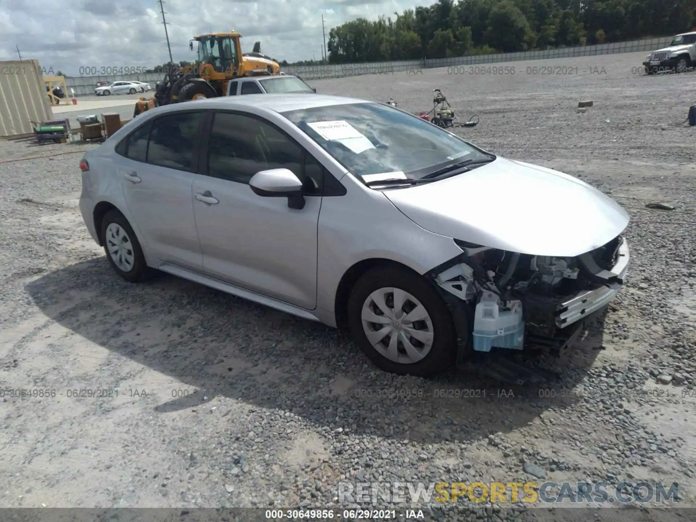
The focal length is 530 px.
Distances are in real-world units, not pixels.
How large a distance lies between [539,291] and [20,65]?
20.3m

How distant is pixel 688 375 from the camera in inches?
124

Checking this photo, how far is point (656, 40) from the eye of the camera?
56.7 meters

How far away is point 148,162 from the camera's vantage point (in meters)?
4.57

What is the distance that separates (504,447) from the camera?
2723 millimetres

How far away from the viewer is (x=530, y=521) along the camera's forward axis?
230 cm

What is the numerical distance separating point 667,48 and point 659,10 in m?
57.4

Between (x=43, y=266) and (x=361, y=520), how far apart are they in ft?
15.9

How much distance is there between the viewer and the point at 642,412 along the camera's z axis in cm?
290

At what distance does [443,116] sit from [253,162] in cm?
1140

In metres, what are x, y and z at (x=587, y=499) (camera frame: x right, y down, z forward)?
(1.08, 1.08, 2.38)

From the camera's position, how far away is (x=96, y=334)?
418cm

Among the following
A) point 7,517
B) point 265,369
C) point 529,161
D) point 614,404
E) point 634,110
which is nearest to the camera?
point 7,517

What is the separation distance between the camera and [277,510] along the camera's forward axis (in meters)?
2.44

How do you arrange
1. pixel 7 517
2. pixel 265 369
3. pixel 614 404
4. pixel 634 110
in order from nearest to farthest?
pixel 7 517 → pixel 614 404 → pixel 265 369 → pixel 634 110

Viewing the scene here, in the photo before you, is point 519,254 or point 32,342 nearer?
point 519,254

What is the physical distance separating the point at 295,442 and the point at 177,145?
8.90 feet

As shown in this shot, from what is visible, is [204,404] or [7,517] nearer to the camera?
[7,517]

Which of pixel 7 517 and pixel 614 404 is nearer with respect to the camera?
pixel 7 517

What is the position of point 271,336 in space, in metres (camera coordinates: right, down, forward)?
(-0.58, 0.57, 3.98)

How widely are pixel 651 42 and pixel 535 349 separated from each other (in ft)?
217

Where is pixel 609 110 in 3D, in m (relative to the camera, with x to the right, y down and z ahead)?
(7.20, -4.14, 14.52)

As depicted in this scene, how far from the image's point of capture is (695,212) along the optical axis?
5793 millimetres
